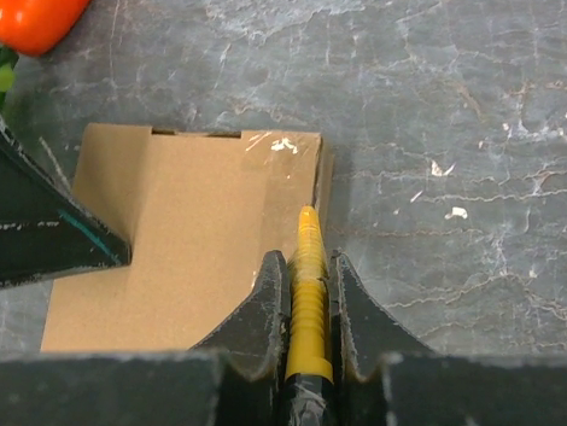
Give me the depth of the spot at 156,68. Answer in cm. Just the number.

29.3

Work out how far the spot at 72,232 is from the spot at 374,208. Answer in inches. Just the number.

5.7

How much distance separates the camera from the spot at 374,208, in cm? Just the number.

24.5

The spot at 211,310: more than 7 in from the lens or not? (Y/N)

Y.

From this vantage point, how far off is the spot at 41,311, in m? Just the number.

0.283

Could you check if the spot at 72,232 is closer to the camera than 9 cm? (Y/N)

N.

